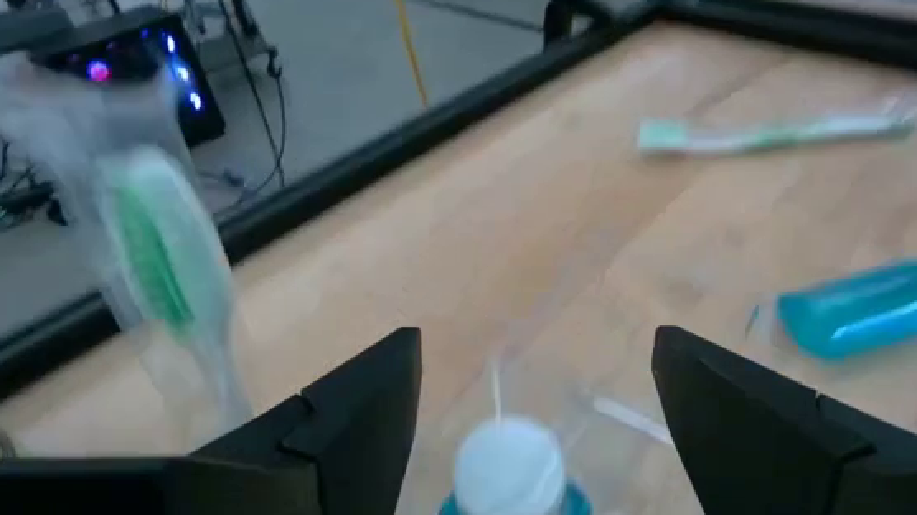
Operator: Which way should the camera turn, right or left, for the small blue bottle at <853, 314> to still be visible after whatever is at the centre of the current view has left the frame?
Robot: right
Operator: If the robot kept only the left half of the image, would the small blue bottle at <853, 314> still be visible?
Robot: no
